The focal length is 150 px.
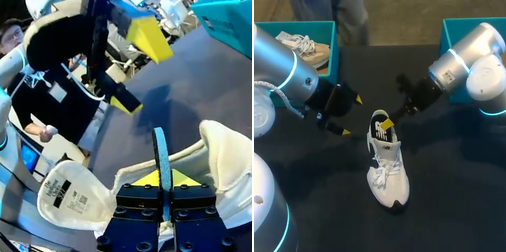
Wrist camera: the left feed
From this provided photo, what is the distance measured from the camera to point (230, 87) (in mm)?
224

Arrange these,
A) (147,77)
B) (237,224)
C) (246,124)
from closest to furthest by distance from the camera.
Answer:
(237,224) → (246,124) → (147,77)

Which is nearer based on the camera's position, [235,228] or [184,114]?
[235,228]

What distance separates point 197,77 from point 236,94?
14.3 centimetres

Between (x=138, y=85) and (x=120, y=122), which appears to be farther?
(x=138, y=85)

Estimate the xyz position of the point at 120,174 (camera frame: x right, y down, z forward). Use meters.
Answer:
(-0.007, 0.048, 0.143)

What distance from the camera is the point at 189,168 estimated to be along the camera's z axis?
0.140 metres

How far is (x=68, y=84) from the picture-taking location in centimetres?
86.9

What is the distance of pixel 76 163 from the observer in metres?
0.153

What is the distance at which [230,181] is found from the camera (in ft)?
0.233

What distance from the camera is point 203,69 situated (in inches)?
12.84

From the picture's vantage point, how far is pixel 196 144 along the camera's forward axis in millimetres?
124

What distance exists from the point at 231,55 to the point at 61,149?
10.584 feet

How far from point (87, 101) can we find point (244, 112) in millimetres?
867

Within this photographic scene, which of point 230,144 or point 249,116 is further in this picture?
point 249,116

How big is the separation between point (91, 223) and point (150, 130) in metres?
0.268

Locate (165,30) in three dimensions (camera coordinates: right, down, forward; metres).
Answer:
(0.707, -2.002, 2.557)

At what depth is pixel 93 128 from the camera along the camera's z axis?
90.7 centimetres

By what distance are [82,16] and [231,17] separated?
25.3 centimetres

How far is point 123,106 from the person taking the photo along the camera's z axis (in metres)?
0.184

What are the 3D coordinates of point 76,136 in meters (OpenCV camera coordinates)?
(-0.317, 0.068, 0.894)

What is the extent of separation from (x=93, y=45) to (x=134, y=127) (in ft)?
0.992

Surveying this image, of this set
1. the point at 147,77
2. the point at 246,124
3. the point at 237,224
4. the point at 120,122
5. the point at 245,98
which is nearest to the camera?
the point at 237,224
